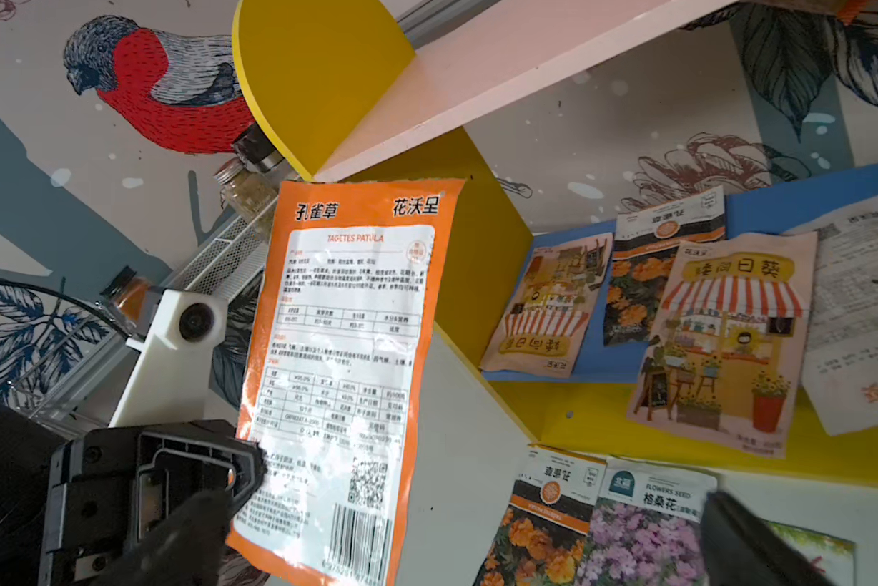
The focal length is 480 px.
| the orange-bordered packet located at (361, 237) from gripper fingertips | 0.157 m. |
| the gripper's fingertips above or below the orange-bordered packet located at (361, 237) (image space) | Below. |
